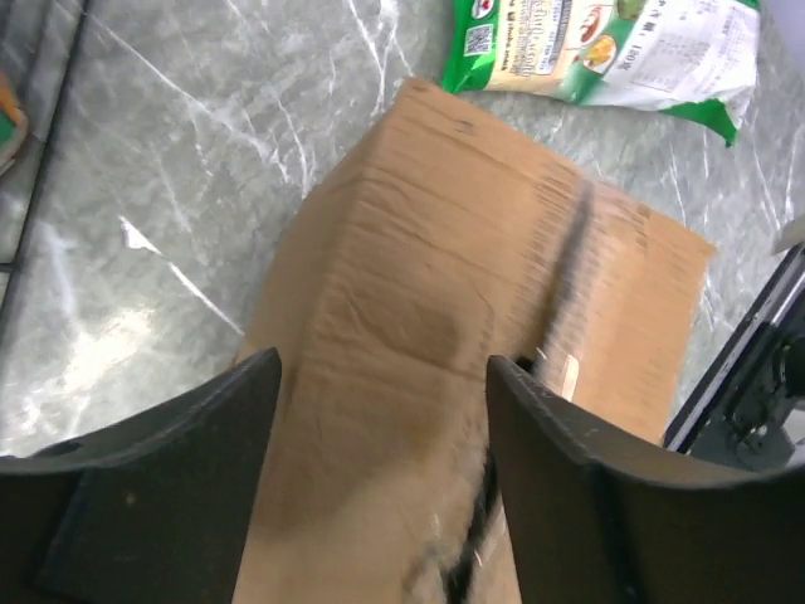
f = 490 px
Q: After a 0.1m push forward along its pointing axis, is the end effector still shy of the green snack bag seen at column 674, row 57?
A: yes
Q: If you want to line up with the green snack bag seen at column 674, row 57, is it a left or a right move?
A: right
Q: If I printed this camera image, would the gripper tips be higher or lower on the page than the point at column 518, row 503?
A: higher
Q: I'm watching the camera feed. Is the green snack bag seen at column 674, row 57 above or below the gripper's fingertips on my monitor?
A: above
